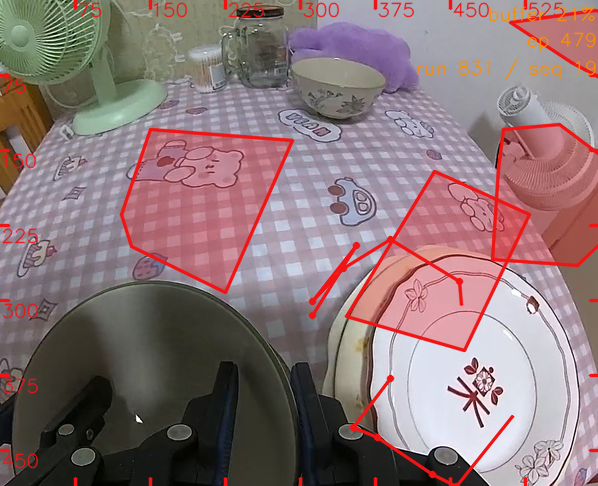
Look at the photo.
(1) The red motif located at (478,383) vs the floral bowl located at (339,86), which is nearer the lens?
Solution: red motif
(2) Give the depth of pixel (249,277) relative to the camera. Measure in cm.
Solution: 24.2
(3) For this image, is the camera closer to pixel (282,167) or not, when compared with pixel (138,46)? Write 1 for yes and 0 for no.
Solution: 1
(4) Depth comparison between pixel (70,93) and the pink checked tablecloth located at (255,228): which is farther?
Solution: pixel (70,93)
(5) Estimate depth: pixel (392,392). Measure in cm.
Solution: 14.8
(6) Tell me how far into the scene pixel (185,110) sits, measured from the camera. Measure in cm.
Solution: 42.1
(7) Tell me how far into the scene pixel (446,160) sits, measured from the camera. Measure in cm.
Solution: 38.0
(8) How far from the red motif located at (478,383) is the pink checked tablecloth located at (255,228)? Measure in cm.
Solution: 21.8
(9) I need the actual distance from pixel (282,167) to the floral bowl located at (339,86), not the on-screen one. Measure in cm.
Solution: 12.3
